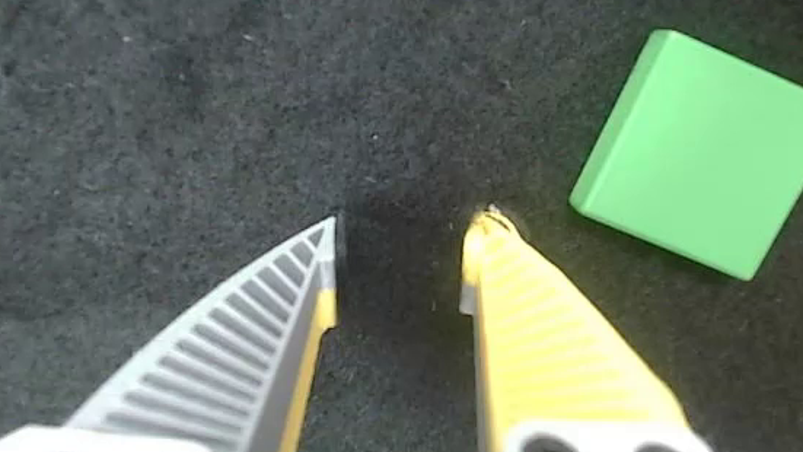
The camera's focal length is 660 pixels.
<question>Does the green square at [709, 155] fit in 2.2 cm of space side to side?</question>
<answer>No.</answer>
